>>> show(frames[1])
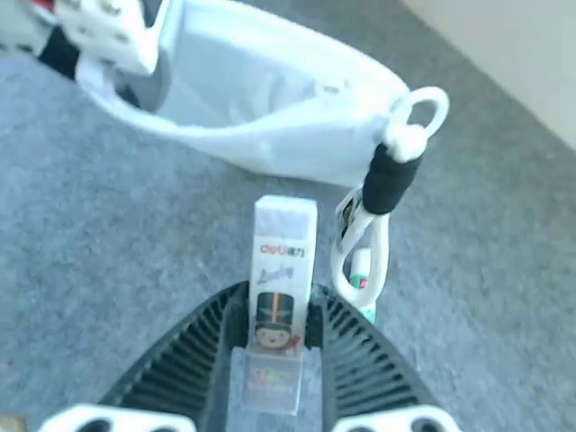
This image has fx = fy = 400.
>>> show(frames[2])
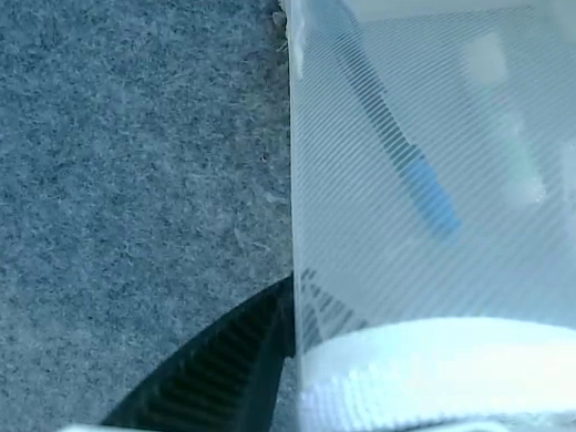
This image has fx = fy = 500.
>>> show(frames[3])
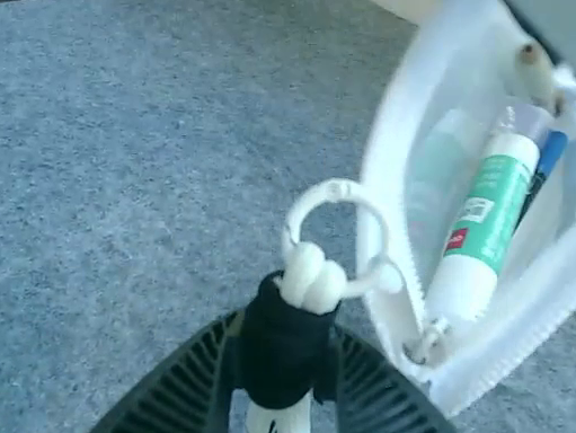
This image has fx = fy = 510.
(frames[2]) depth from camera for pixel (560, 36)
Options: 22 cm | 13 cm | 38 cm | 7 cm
22 cm
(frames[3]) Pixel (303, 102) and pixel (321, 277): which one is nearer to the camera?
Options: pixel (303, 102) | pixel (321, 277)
pixel (321, 277)
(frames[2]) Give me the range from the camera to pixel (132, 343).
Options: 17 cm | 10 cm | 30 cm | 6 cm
30 cm
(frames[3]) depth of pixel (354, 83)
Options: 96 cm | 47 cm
47 cm
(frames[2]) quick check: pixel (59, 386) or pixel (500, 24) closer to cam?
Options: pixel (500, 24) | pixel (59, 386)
pixel (500, 24)
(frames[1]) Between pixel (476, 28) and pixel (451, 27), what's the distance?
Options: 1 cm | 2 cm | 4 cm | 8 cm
4 cm
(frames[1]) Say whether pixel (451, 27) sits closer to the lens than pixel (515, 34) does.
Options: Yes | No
No
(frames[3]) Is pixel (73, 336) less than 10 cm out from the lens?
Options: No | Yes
No
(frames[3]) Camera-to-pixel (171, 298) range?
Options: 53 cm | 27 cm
27 cm
